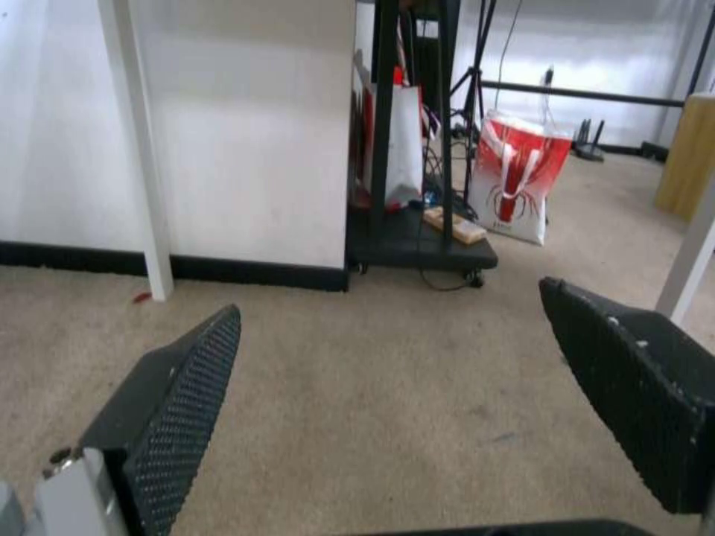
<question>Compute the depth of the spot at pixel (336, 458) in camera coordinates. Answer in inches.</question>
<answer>21.7 inches</answer>
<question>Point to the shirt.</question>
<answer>I'd need a view that shows the shirt, and this one doesn't.</answer>
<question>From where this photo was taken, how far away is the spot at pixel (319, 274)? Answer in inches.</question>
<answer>35.3 inches</answer>
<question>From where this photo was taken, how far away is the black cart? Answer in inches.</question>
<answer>38.2 inches</answer>
